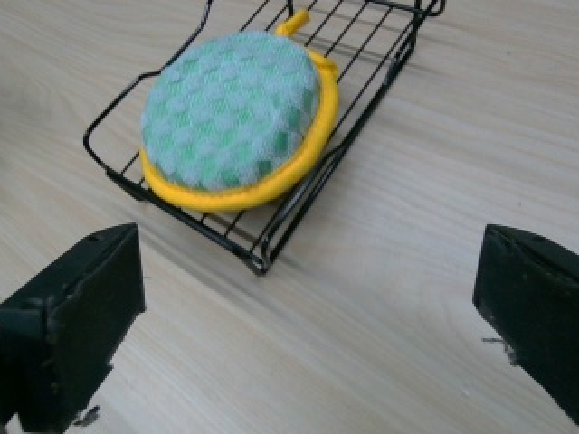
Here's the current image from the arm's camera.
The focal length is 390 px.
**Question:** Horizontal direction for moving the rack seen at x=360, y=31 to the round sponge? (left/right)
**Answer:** left

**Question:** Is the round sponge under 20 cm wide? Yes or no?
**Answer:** yes

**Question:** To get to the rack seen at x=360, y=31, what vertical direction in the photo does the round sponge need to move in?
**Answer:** up

